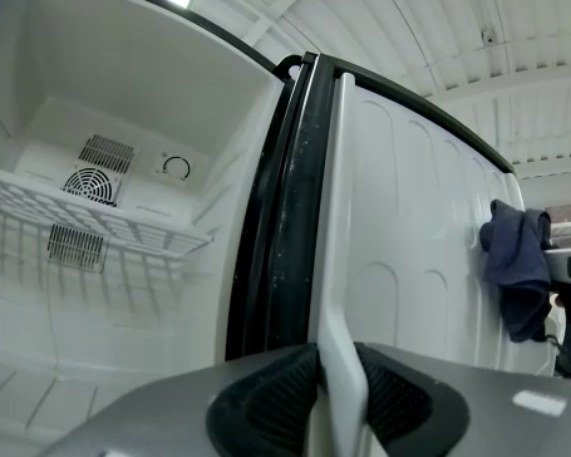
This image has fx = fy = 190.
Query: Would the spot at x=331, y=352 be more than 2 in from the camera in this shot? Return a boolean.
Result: true
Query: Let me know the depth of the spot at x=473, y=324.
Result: The depth is 4.6 in.
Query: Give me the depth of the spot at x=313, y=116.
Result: Its depth is about 5.6 in.
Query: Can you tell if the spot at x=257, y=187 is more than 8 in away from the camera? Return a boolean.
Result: false
